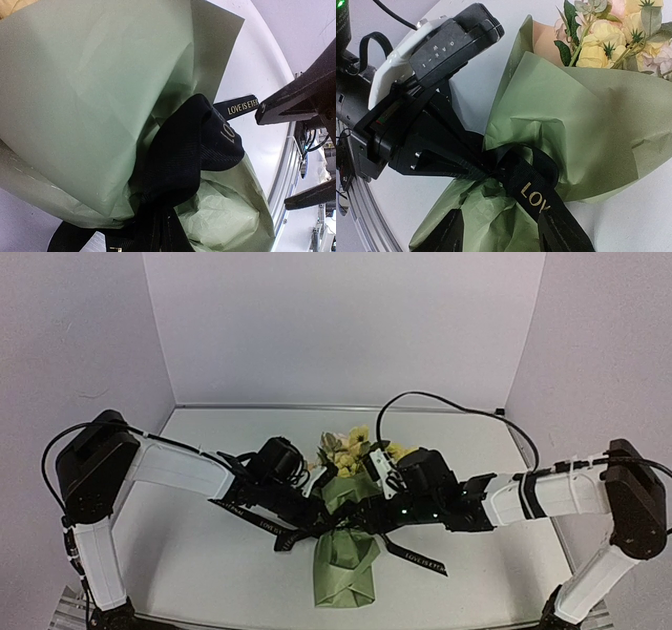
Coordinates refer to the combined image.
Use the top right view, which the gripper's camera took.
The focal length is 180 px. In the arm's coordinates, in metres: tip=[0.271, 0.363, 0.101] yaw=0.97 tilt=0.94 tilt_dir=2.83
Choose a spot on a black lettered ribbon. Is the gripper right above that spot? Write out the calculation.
Black lettered ribbon: pixel (535, 189)
Spot straight below the gripper: (537, 208)
Gap right in the image ≈ 0.013 m
Gap up in the image ≈ 0.016 m
Image right, in the arm's axes = (cos(yaw), sin(yaw)) = (cos(0.97), sin(0.97)) = (0.565, 0.825)
Image up, in the arm's axes = (-sin(yaw), cos(yaw)) = (-0.825, 0.565)
Move = gap right · image right + gap up · image up = 0.013 · (0.565, 0.825) + 0.016 · (-0.825, 0.565) = (-0.006, 0.020) m
Goal = tip + move = (0.271, 0.363) + (-0.006, 0.020) = (0.265, 0.383) m
Length of the move = √((-0.006)² + 0.020²) = 0.021 m
Lined up (within 0.02 m)? 0.021 ≥ 0.02, so no
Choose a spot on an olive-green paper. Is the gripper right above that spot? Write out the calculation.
Olive-green paper: pixel (582, 136)
Spot straight below the gripper: (537, 208)
Gap right in the image ≈ 0.049 m
Gap up in the image ≈ 0.044 m
Image right, in the arm's axes = (cos(yaw), sin(yaw)) = (cos(0.97), sin(0.97)) = (0.565, 0.825)
Image up, in the arm's axes = (-sin(yaw), cos(yaw)) = (-0.825, 0.565)
Move = gap right · image right + gap up · image up = 0.049 · (0.565, 0.825) + 0.044 · (-0.825, 0.565) = (-0.009, 0.065) m
Goal = tip + move = (0.271, 0.363) + (-0.009, 0.065) = (0.262, 0.428) m
Length of the move = √((-0.009)² + 0.065²) = 0.066 m
Lined up (within 0.02 m)? 0.066 ≥ 0.02, so no
